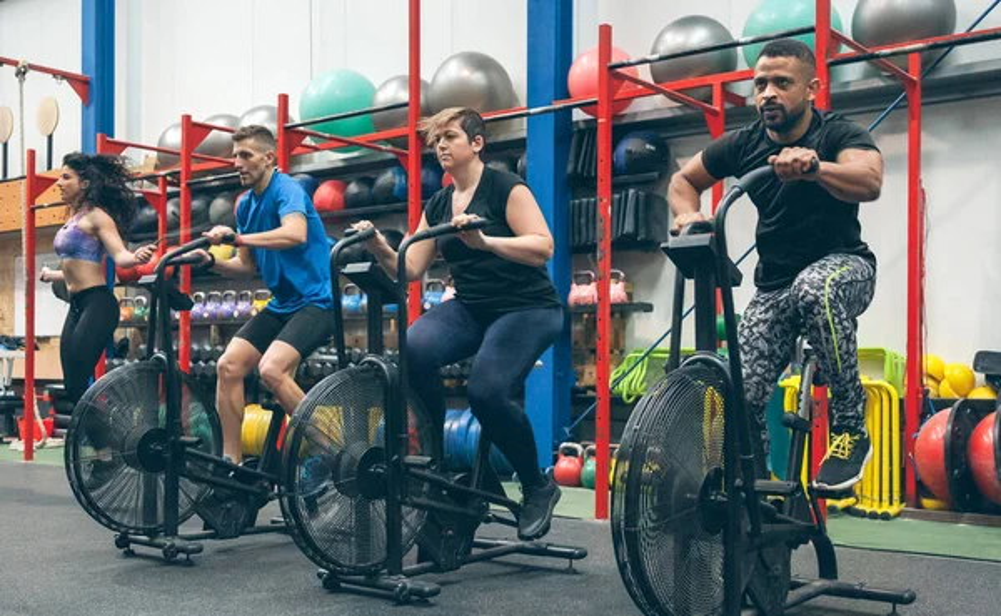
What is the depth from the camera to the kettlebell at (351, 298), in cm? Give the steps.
Edge pixels: (352, 283), (352, 314)
True size across the view: about 22.4 cm
Apparent size = 314 - 283 = 31 px
Focal length: about 1100 px
Depth = focal length * true size / apparent size = 1100 * 22.4 / 31 = 794.8 cm
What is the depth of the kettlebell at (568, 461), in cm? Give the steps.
Edge pixels: (571, 442), (566, 487)
True size across the view: about 25.9 cm
Apparent size = sqrt((571 - 566)^2 + (487 - 442)^2) = 45 px
Depth = focal length * true size / apparent size = 1100 * 25.9 / 45 = 633.1 cm
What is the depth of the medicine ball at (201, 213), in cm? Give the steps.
Edge pixels: (201, 193), (198, 226)
True size across the view: about 27.1 cm
Apparent size = sqrt((201 - 198)^2 + (226 - 193)^2) = 33 px
Depth = focal length * true size / apparent size = 1100 * 27.1 / 33 = 903.3 cm
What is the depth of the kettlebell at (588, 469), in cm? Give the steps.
Edge pixels: (590, 444), (587, 488)
True size across the view: about 24.6 cm
Apparent size = sqrt((590 - 587)^2 + (488 - 444)^2) = 44 px
Depth = focal length * true size / apparent size = 1100 * 24.6 / 44 = 615.0 cm
